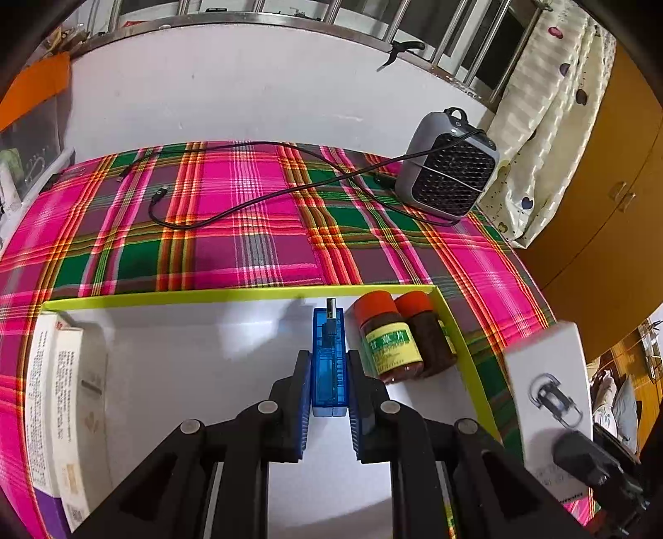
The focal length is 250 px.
Hey, can you tell me if the blue USB module is wider than 3 centimetres? No
Relative to the blue USB module at (328, 353), where is the yellow-rimmed box at (249, 294) along the camera's left/right, up/down and forward/back axes? I need it in cm. Count right and up and forward as positive. (-4.4, 2.7, 1.8)
